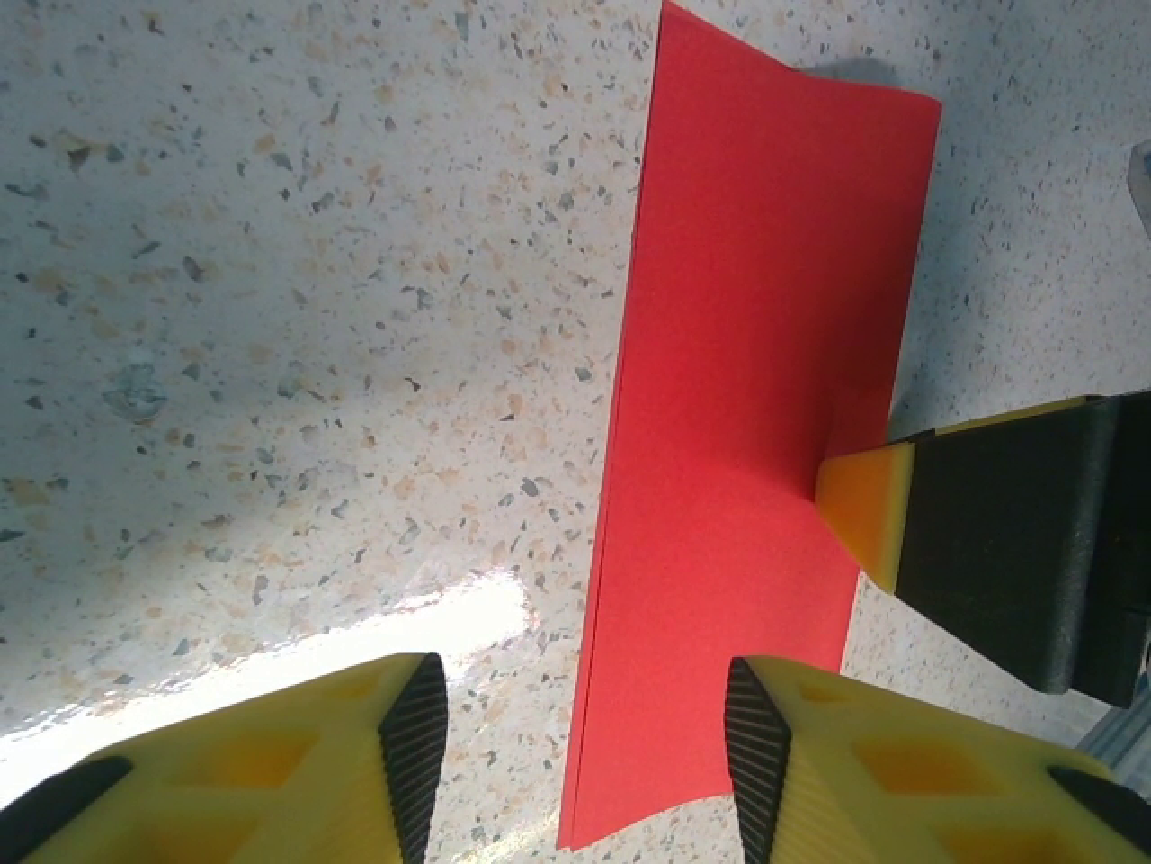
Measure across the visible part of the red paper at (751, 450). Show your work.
True span ≈ 20.0 cm
Endpoints: (708, 795), (799, 72)
Span in the image = √((799 - 708)² + (795 - 72)²) = 729 px
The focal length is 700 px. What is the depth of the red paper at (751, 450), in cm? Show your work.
Distance from the camera = focal length × true span / span in the image = 700 × 20.0 / 729 = 19.2 cm
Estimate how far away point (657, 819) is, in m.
0.194
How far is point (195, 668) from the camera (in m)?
0.112
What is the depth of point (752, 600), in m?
0.201
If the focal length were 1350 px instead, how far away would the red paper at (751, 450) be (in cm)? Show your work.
Distance from the camera = focal length × true span / span in the image = 1350 × 20.0 / 729 = 37.0 cm
